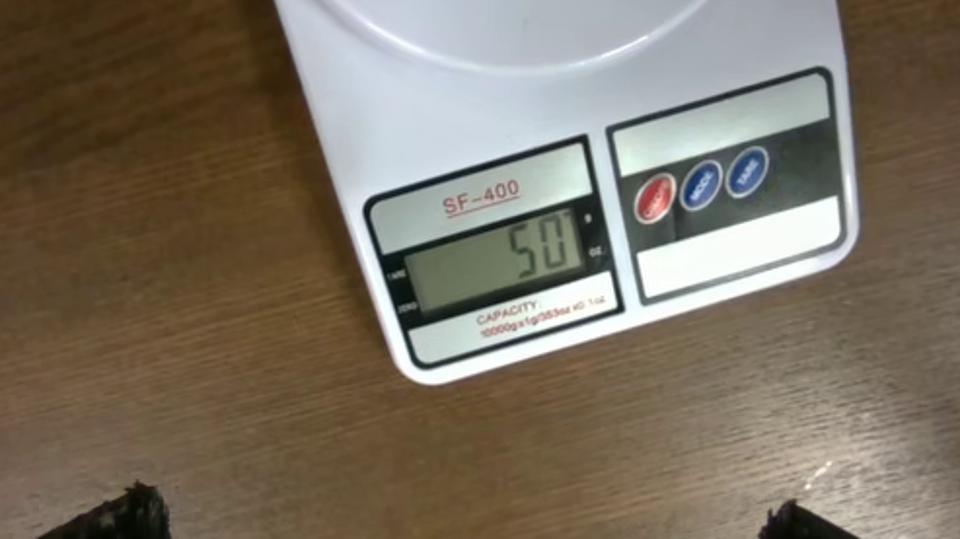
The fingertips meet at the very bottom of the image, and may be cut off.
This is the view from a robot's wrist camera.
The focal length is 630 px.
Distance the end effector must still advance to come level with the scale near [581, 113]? Approximately 117 millimetres.
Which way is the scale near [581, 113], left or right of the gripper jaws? Right.
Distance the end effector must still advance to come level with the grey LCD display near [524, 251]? Approximately 109 millimetres.
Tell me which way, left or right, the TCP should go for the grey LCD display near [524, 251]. Right.
